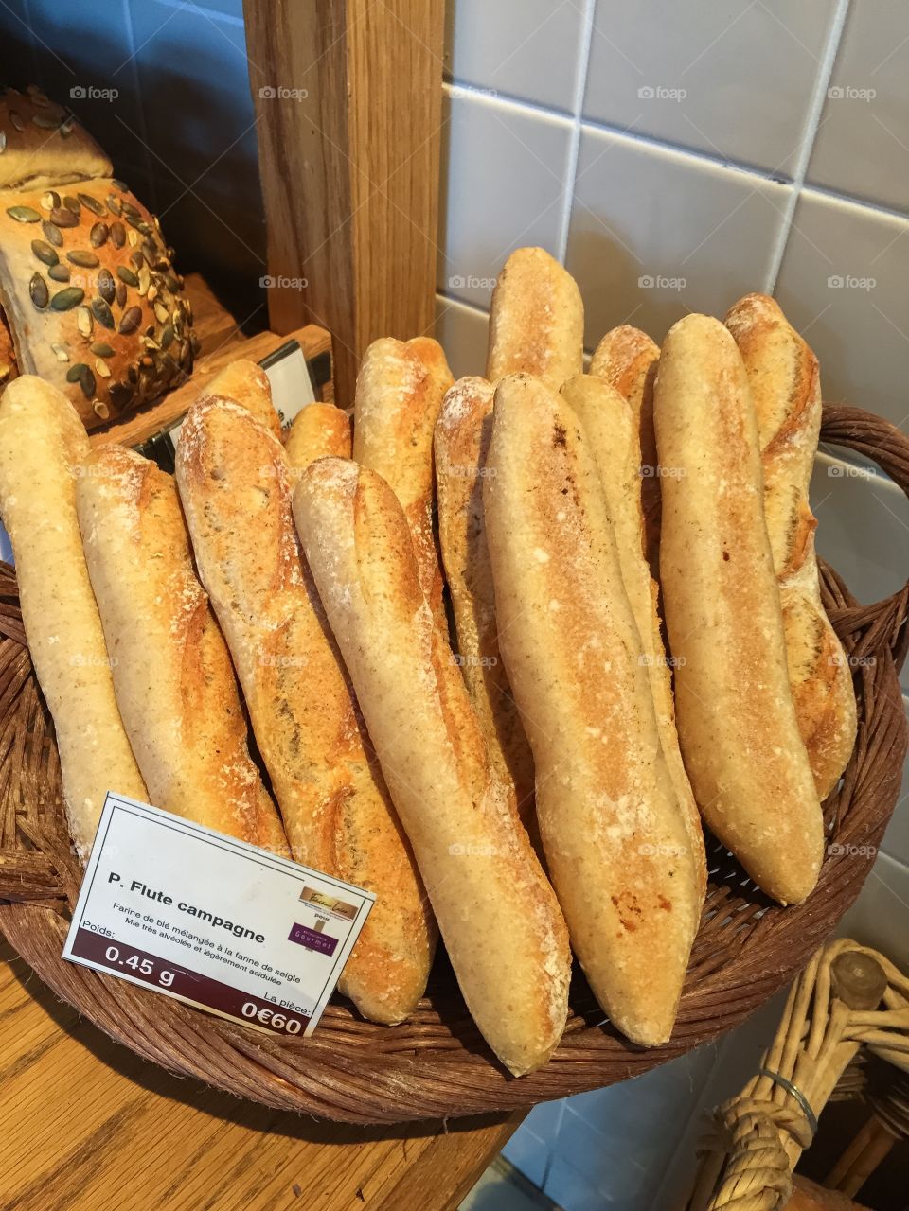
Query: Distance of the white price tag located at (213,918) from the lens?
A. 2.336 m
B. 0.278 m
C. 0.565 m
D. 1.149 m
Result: C.
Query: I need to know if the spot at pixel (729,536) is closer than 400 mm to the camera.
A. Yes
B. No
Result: B.
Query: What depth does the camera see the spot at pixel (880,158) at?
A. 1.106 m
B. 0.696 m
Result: B.
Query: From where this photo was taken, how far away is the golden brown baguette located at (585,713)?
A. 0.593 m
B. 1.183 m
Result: A.
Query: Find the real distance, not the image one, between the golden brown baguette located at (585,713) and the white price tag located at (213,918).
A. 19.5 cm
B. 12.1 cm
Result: A.
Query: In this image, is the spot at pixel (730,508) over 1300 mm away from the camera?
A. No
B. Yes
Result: A.
